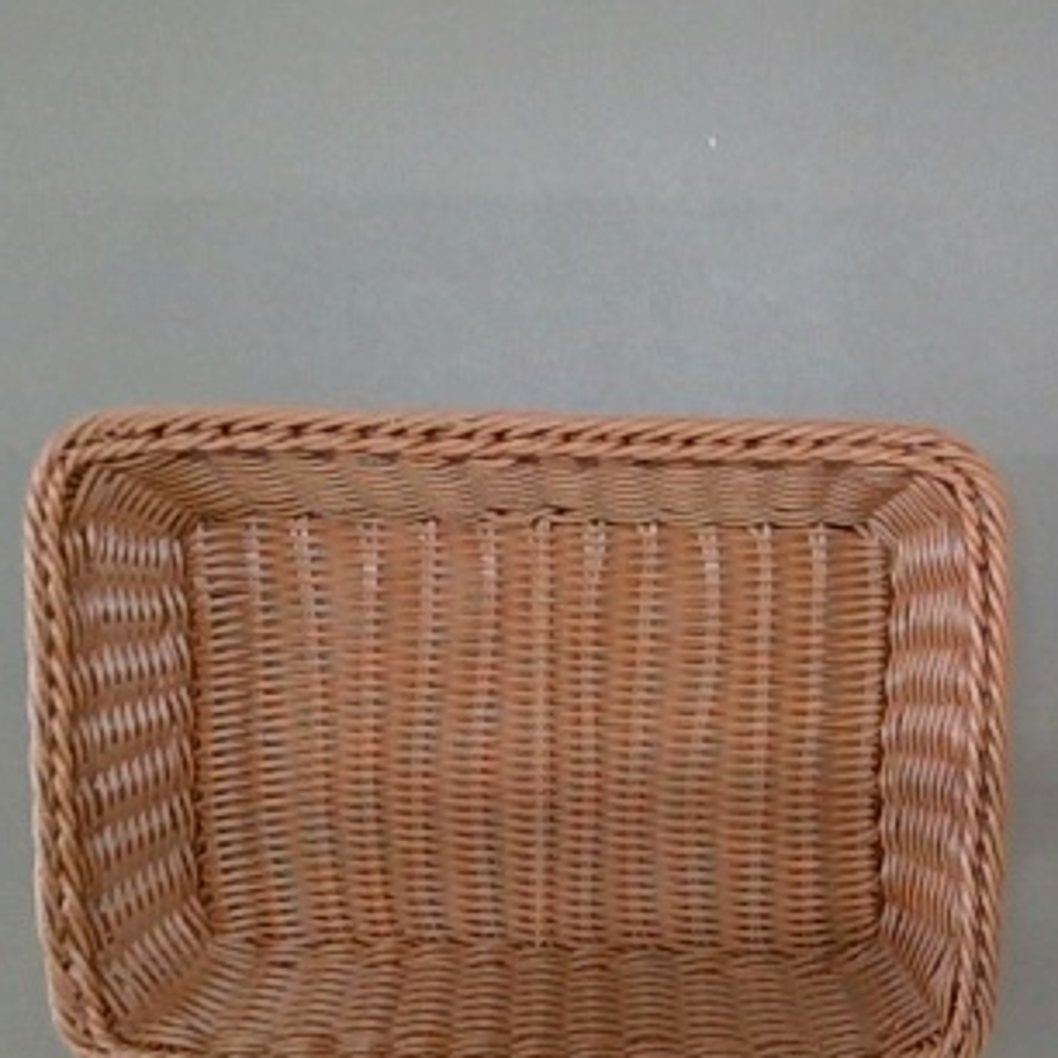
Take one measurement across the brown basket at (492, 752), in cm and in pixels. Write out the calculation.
Real size ≈ 33.6 cm
Opposite edges: (37, 743), (1005, 765)
Apparent size = √((1005 − 37)² + (765 − 743)²) = 968 px
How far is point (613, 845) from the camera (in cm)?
53.1
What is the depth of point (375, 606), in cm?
52.0
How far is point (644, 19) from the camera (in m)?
0.506
